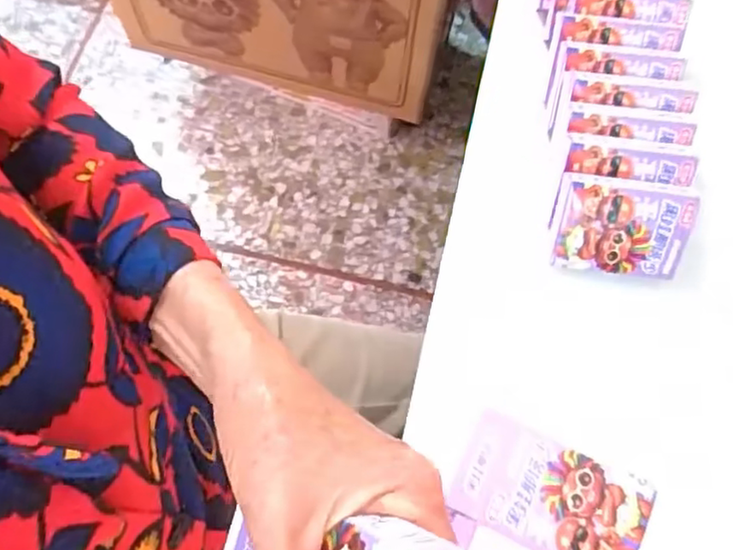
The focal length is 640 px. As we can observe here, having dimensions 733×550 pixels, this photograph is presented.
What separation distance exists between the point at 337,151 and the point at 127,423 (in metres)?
0.992

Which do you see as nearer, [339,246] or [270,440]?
[270,440]

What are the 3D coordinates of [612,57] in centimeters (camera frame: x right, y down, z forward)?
(18.3, -16.2, 47.8)

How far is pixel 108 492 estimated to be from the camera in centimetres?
27.1

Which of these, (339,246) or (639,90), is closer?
(639,90)

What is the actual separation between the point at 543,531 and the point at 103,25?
124.7 centimetres

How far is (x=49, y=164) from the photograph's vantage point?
296 mm

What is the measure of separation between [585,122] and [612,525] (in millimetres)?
267

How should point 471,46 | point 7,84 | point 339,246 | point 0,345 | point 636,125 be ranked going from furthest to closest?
point 471,46 > point 339,246 > point 636,125 > point 7,84 > point 0,345

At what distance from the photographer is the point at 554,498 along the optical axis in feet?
1.249

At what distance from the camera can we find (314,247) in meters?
1.158

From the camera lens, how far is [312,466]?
221mm

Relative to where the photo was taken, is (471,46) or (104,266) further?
(471,46)

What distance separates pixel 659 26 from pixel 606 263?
0.192 metres

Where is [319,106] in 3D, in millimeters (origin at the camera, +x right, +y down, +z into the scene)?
(-91, -324, 1233)

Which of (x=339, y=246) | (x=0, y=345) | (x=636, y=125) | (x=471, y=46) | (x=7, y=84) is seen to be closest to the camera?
(x=0, y=345)

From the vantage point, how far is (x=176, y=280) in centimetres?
27.7

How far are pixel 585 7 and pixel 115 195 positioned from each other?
15.17 inches

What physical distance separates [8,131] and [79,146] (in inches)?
1.15

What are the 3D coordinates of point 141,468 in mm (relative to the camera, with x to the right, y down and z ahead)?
(-99, 85, 283)

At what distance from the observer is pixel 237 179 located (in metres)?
1.198

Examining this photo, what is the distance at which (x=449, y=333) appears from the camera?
538 mm

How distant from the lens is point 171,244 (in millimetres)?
285
